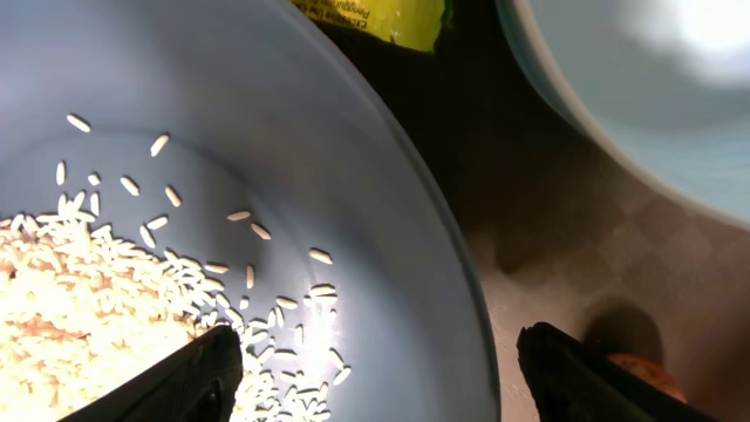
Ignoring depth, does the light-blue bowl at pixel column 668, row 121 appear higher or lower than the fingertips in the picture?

Higher.

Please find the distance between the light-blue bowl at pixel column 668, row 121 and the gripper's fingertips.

9.6 cm.

